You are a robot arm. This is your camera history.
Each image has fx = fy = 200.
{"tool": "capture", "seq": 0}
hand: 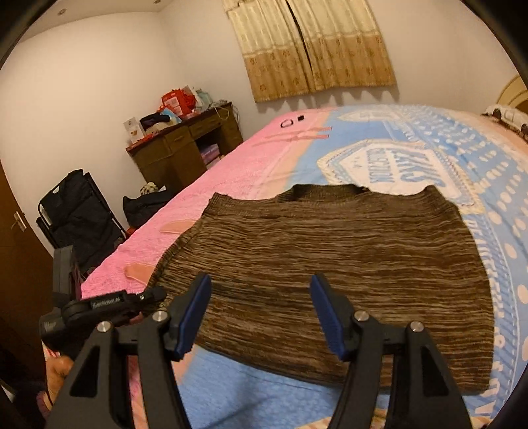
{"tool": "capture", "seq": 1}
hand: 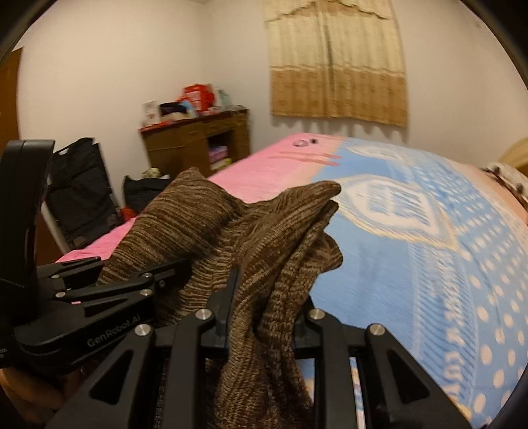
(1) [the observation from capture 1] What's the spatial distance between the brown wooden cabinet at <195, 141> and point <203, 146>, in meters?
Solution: 0.118 meters
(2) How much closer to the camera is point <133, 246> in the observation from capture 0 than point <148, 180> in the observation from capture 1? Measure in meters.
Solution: 1.207 meters
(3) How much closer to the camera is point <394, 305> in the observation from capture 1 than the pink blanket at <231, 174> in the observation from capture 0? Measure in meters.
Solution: 0.320 meters
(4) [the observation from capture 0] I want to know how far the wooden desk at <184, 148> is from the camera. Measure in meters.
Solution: 1.581 meters
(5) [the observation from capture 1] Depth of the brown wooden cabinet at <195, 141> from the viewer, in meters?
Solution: 1.611 meters
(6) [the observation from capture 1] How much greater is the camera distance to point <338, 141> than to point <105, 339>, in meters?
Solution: 0.974 meters
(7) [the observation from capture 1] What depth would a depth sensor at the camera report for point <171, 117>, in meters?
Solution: 1.536 meters
